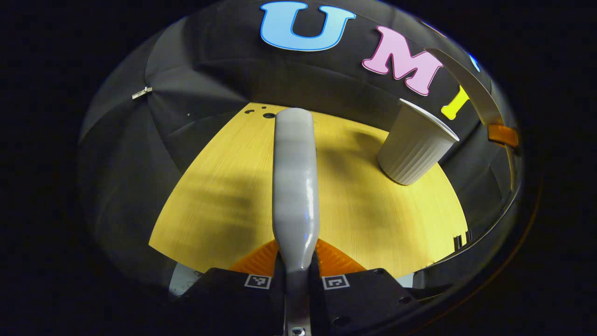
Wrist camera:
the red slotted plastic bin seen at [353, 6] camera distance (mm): not visible
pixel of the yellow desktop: [224, 186]
